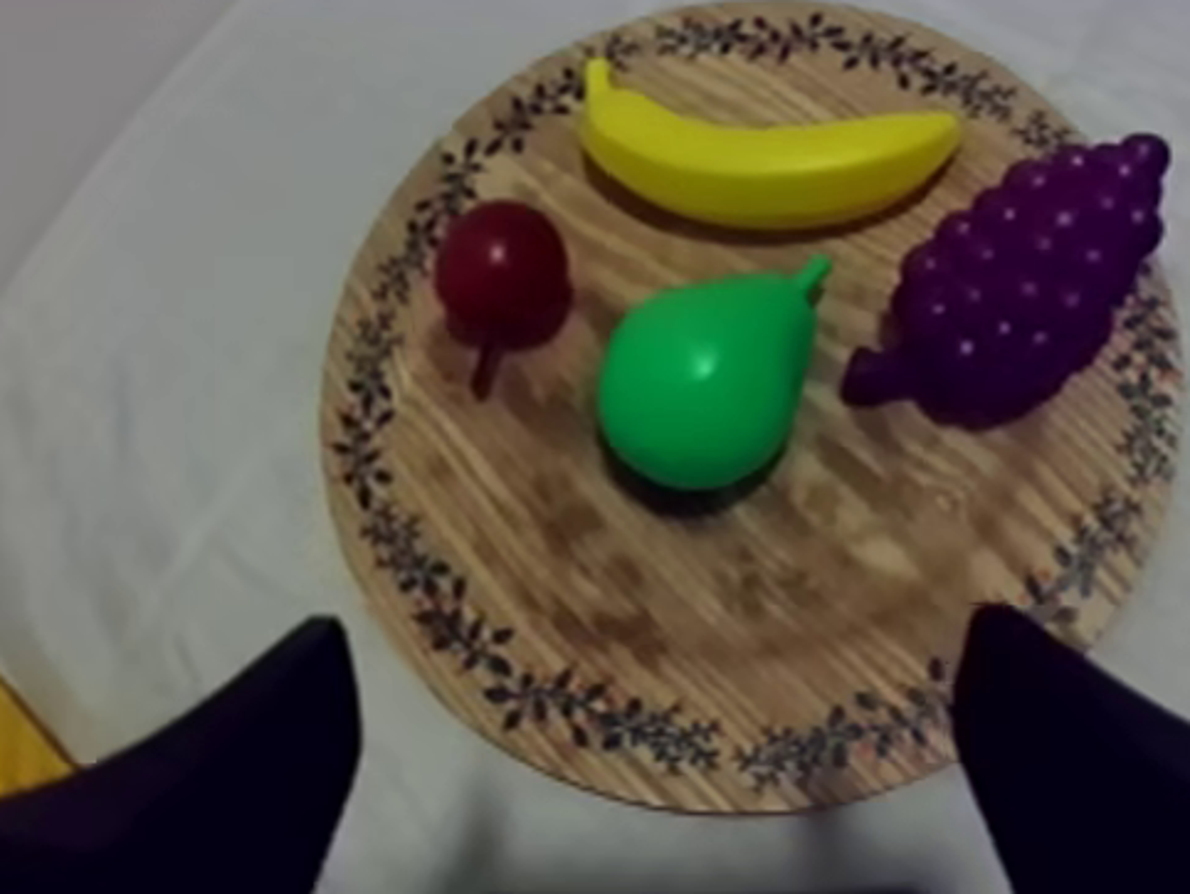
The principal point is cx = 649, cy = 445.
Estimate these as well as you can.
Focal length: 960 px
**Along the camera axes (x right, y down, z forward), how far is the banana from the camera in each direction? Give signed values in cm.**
4.3, -10.0, 33.3

